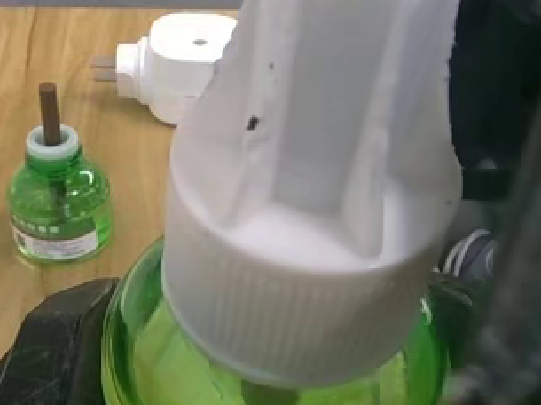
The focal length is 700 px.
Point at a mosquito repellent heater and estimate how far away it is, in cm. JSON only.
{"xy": [181, 61], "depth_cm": 36.3}
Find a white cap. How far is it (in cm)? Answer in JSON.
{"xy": [288, 309], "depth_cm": 5.8}
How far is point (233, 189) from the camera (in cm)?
5.7
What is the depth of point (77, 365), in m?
0.070
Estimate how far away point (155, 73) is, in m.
0.370
